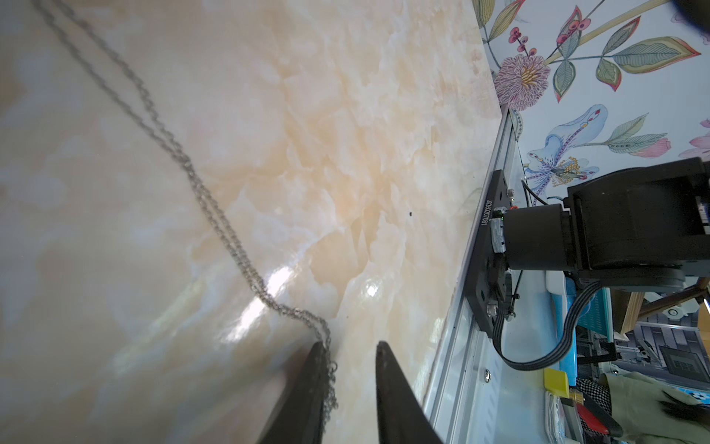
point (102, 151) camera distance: 6.0 centimetres.
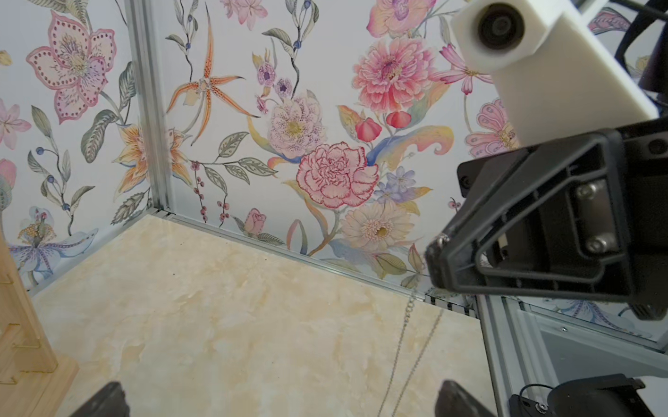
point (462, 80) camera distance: 53.1 centimetres.
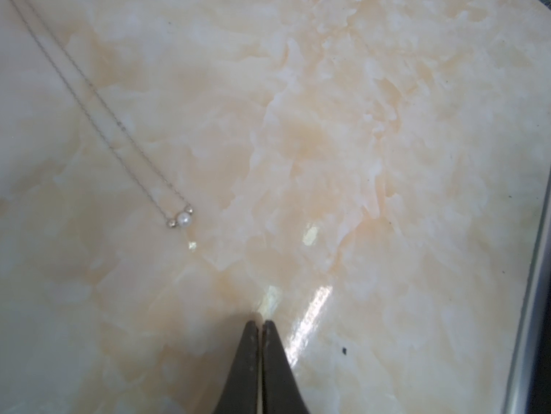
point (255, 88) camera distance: 12.6 centimetres.
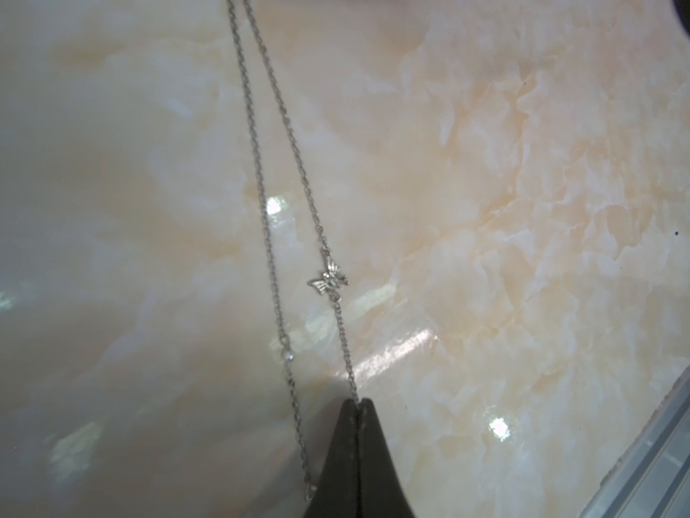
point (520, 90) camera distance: 14.2 centimetres.
